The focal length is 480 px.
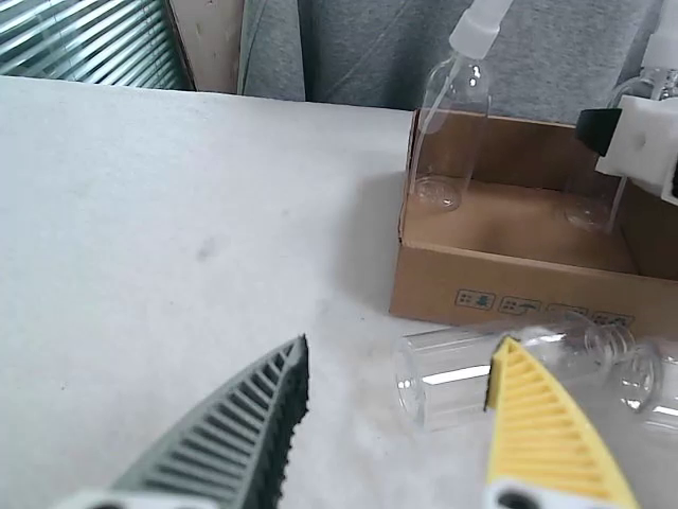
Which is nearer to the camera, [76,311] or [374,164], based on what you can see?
[76,311]

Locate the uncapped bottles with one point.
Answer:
(456, 375)

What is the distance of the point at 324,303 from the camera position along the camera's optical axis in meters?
0.300

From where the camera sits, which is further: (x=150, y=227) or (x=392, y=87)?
(x=392, y=87)

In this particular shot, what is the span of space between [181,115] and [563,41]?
35.9 centimetres

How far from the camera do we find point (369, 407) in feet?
0.831

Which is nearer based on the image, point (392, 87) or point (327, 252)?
point (327, 252)

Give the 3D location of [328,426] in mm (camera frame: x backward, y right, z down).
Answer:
(-247, -6, 88)

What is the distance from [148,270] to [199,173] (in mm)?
110

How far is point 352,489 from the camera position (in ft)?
0.739

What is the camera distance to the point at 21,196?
37.8cm

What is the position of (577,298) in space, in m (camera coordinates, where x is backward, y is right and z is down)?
(-0.251, 0.123, 0.022)

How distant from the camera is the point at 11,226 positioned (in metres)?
0.353

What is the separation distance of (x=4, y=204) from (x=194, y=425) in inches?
14.72

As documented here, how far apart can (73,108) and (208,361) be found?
1.158 ft

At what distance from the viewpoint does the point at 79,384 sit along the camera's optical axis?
0.256 meters

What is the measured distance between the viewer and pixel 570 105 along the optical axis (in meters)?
0.473

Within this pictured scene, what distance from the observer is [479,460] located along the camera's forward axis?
0.235 meters
